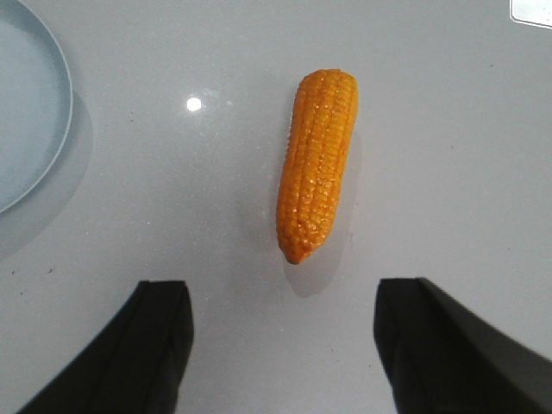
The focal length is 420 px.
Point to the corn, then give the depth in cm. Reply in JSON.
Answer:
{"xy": [316, 163], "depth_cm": 26.8}

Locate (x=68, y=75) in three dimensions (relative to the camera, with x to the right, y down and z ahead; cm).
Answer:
(-15.2, -9.0, 31.8)

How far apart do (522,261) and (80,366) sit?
0.979 feet

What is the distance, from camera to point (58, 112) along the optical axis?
32.1 cm

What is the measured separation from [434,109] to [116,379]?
31.6cm

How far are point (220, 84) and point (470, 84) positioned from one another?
199 mm

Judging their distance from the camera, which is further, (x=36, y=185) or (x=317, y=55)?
(x=317, y=55)

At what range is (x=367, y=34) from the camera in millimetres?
356

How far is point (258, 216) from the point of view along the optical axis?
11.78 inches

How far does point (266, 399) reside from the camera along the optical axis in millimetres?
261

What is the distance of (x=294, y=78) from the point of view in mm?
339

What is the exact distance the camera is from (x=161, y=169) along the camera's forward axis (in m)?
0.309

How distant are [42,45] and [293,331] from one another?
0.956ft

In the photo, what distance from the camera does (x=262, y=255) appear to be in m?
0.290

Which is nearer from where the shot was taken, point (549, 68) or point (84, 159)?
point (84, 159)

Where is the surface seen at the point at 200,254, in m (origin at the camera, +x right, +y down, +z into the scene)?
(-0.049, 0.039, 0.289)

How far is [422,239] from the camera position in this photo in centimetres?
29.7

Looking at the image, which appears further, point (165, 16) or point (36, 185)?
point (165, 16)
